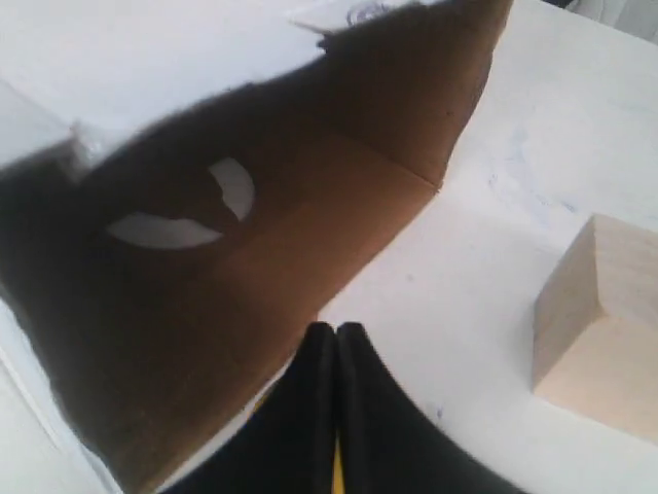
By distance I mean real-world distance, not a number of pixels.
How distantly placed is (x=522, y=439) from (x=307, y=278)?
11.1cm

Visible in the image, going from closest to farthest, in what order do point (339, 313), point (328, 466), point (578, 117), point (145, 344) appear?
point (328, 466) → point (145, 344) → point (339, 313) → point (578, 117)

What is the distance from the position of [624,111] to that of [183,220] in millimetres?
383

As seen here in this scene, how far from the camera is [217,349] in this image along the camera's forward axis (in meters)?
0.20

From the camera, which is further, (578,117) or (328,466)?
(578,117)

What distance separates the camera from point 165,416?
7.10 inches

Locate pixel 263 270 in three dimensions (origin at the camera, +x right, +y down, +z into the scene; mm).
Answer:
(-30, 21, 237)

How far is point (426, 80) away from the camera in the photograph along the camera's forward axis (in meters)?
0.26

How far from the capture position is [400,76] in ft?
0.89

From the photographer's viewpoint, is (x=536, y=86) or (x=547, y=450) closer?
(x=547, y=450)

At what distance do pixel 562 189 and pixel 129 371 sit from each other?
0.921 ft

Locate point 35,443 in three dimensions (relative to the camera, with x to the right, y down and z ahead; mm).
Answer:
(-100, 75, 174)

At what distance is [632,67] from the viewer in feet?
1.68

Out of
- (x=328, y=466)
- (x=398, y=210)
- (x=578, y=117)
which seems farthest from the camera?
(x=578, y=117)

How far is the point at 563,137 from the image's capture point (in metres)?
0.39

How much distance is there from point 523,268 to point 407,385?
4.13 inches

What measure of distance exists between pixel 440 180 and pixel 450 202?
15 millimetres

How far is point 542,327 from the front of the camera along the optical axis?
23.3 cm

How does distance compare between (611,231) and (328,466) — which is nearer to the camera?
(328,466)

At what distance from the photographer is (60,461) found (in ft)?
0.56

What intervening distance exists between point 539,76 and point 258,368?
387mm

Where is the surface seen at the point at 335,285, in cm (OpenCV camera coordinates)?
(0.4, 2.9, 24.0)

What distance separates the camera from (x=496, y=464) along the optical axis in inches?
7.64
